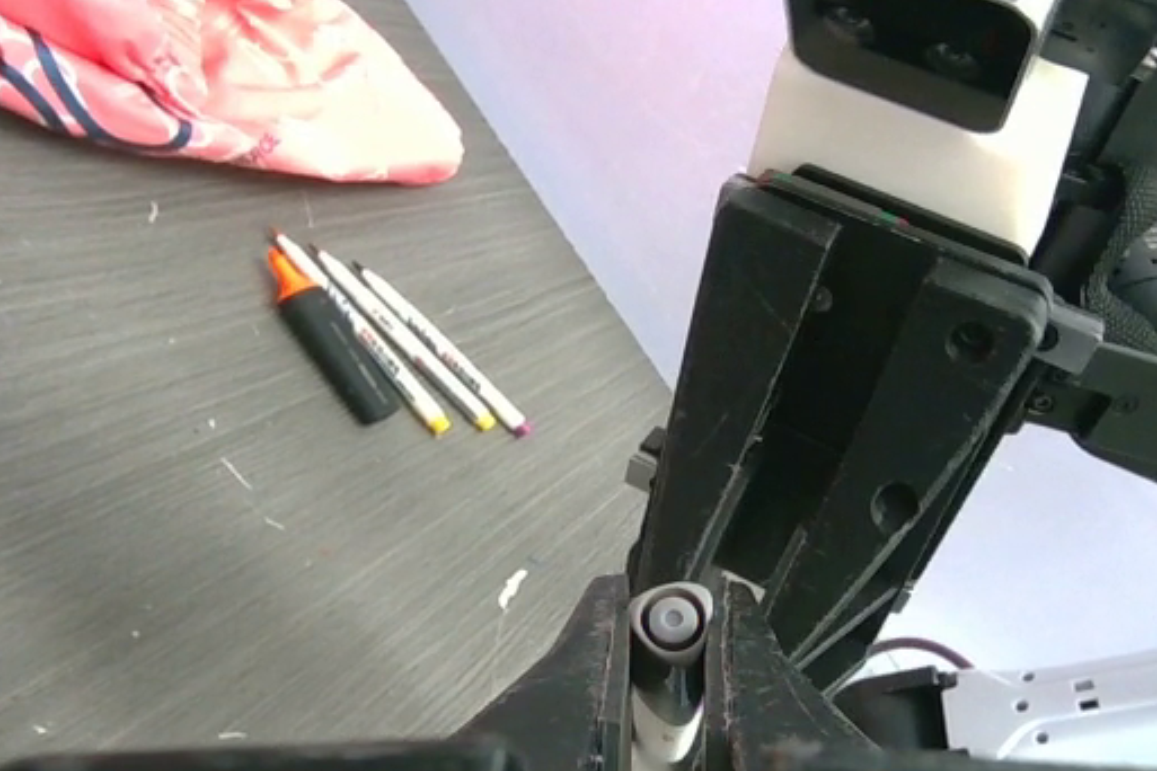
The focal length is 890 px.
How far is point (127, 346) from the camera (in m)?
0.367
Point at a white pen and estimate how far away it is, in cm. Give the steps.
Location: (411, 316)
Opposite edges: (363, 266), (527, 433)
Apparent size = sqrt((527 - 363)^2 + (433 - 266)^2) = 234 px
Actual size ≈ 13.0 cm
Depth = focal length * actual size / apparent size = 890 * 13.0 / 234 = 49.4 cm
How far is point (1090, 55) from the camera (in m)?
0.149
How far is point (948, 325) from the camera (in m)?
0.155
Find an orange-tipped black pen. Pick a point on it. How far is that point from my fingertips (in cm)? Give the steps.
Where the fingertips would meet: at (662, 603), depth ≈ 14.9 cm
Orange-tipped black pen: at (310, 316), depth ≈ 43.5 cm
Ahead = object depth - fingertip depth = 43.5 - 14.9 = 28.6 cm
Right of the fingertips ≈ -17.8 cm
Down from the fingertips ≈ -10.8 cm
Straight-line distance = sqrt(ahead^2 + right^2 + down^2) = sqrt(28.6^2 + (-17.8)^2 + (-10.8)^2) = 35.4 cm
